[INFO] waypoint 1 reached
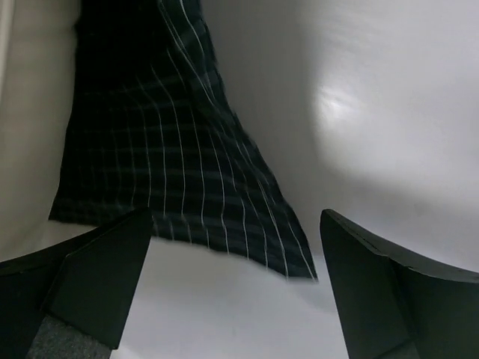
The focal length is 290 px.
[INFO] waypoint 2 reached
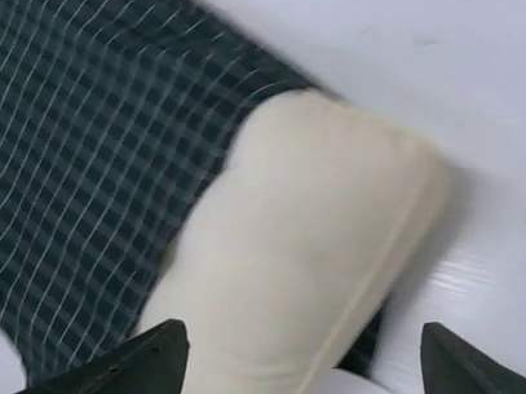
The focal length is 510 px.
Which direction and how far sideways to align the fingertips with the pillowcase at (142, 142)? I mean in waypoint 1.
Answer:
7.2 cm left.
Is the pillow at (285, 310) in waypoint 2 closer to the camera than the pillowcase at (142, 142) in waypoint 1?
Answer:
No.
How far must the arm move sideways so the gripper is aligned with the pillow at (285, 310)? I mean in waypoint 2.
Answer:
1.6 cm left.
